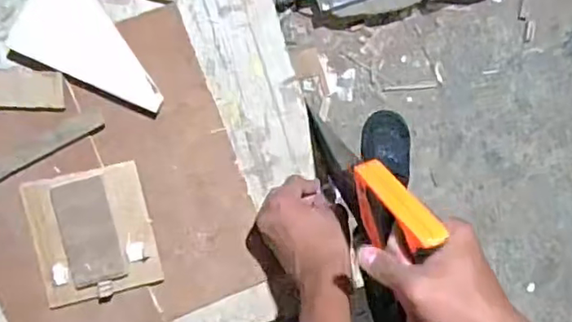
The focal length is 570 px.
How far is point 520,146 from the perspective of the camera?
1.388m

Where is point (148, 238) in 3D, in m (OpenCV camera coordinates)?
(-0.141, 0.081, 0.610)

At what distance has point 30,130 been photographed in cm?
59.2

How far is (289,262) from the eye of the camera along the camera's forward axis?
1.806 ft

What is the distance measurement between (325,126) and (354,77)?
0.136 metres

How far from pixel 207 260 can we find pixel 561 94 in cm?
113.2

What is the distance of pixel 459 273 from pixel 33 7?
0.479m

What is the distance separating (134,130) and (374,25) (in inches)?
34.09

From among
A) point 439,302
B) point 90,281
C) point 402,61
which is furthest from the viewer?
point 402,61

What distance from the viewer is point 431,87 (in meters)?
1.350

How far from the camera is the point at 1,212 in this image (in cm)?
60.2

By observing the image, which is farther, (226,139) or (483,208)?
(483,208)

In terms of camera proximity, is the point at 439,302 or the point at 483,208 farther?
the point at 483,208

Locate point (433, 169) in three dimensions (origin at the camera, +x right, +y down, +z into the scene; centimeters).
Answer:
(35.8, 2.1, 136.1)

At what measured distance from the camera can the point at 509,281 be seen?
1383mm

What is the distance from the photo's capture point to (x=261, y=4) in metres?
0.628

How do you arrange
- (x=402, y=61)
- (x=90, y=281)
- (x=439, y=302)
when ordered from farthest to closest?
(x=402, y=61) → (x=90, y=281) → (x=439, y=302)

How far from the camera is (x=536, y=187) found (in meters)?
1.399

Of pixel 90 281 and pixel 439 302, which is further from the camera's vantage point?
pixel 90 281

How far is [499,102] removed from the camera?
1.371 m

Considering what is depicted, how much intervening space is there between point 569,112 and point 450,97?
32.3 cm

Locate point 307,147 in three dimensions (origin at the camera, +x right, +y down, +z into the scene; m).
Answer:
(0.026, -0.016, 0.640)

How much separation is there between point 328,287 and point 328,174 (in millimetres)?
172
